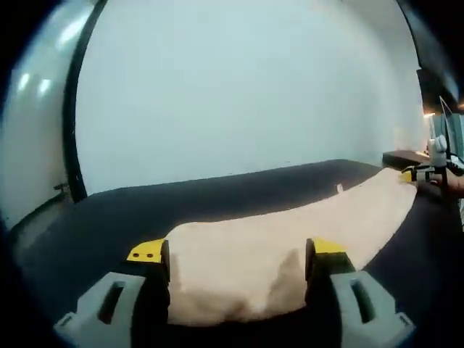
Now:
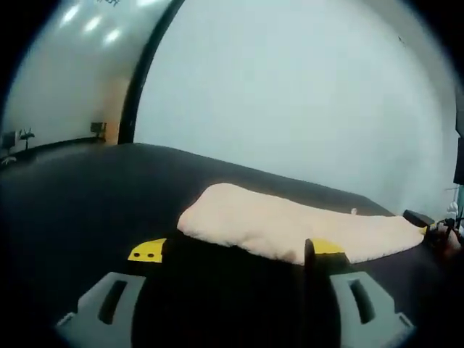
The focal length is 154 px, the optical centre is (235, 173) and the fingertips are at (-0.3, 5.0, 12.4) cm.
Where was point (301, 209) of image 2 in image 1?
[285, 217]
